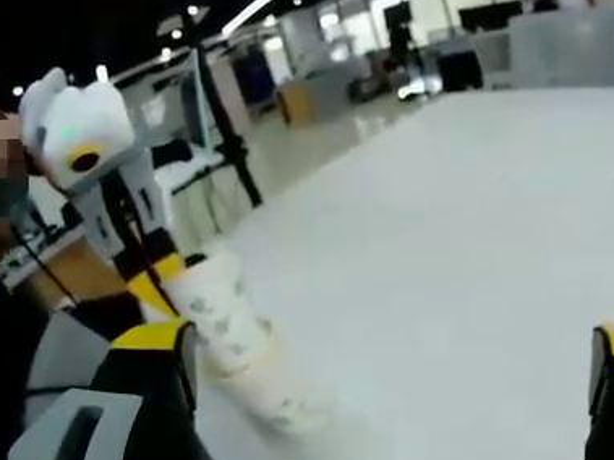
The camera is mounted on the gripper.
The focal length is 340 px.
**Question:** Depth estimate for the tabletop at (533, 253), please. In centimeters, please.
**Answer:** 34.3 centimeters.

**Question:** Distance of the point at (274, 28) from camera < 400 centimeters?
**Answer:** No.

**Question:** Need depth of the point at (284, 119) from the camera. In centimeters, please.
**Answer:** 532.2 centimeters.

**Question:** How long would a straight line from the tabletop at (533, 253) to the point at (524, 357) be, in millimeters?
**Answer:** 151 millimeters.

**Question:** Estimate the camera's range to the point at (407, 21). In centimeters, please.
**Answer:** 406.4 centimeters.

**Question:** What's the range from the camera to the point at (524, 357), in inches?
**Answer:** 9.8 inches.

